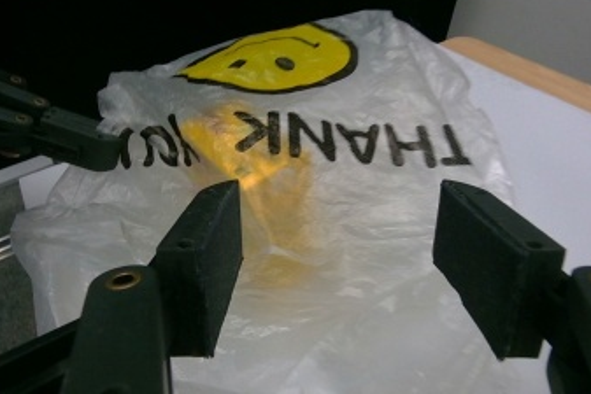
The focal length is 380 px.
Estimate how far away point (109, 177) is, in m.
0.220
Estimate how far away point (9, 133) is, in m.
0.191
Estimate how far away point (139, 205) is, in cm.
21.9
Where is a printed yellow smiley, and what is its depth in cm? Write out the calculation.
Pixel: (300, 56)
Opposite edges: (191, 80), (352, 46)
Span in the image = √((352 − 191)² + (80 − 46)²) = 165 px
Physical span ≈ 10.7 cm
Depth = focal length × physical span / span in the image = 380 × 10.7 / 165 = 24.6 cm
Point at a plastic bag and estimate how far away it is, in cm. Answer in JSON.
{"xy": [365, 316], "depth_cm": 23.1}
